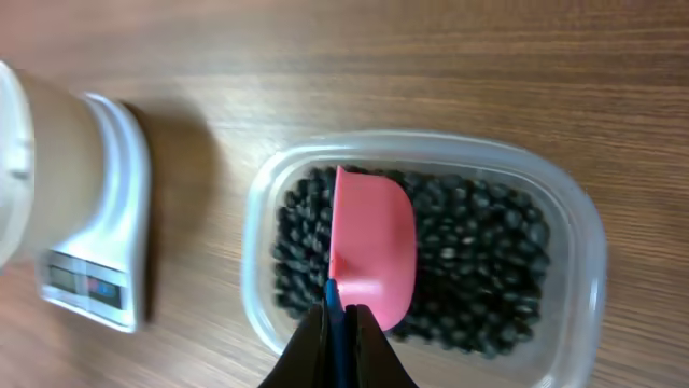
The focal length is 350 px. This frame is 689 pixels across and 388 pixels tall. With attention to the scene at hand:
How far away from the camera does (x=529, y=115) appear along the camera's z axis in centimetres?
19.7

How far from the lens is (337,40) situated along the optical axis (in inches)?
9.76

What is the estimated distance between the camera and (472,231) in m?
0.181

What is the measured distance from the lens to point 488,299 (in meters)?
0.179

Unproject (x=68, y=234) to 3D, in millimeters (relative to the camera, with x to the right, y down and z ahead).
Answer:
(-224, 34, 284)

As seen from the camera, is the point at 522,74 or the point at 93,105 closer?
the point at 522,74

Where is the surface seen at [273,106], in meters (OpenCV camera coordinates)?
(-0.052, -0.068, 0.271)

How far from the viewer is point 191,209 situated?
1.013 ft

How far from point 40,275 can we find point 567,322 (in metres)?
0.534

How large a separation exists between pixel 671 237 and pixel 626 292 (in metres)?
0.034

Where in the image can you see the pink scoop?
(371, 253)

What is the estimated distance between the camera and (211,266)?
0.979 feet

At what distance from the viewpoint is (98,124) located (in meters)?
0.298

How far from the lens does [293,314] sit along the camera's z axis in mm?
191

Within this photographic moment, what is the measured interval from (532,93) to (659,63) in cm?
5.6

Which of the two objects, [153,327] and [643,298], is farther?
[153,327]

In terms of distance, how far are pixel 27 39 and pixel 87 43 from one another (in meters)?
0.126

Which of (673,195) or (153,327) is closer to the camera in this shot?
(673,195)
